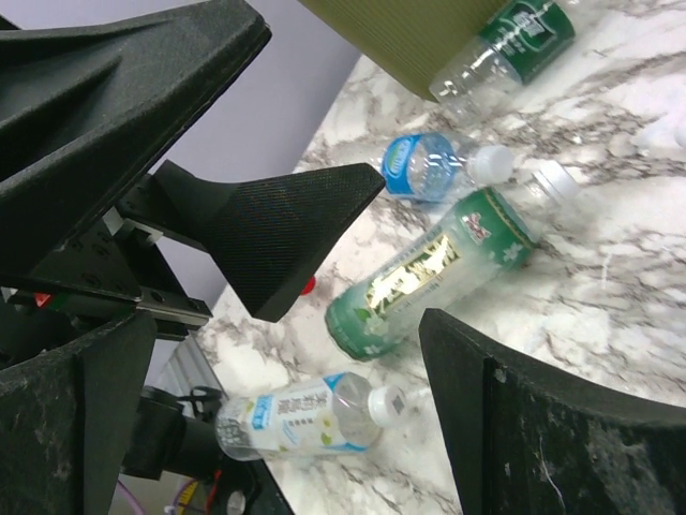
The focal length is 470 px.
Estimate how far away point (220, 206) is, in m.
0.211
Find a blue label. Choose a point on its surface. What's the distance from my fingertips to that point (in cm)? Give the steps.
Where the fingertips would meet: pixel (281, 318), depth ≈ 14.9 cm
Blue label: pixel (394, 163), depth ≈ 44.6 cm
Forward = object depth - fingertip depth = 44.6 - 14.9 = 29.7 cm
Right of the fingertips ≈ 9.6 cm
Down from the fingertips ≈ -11.1 cm
Distance = sqrt(forward^2 + right^2 + down^2) = sqrt(29.7^2 + 9.6^2 + (-11.1)^2) = 33.1 cm
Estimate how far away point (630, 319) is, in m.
0.280
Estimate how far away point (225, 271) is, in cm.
20.4
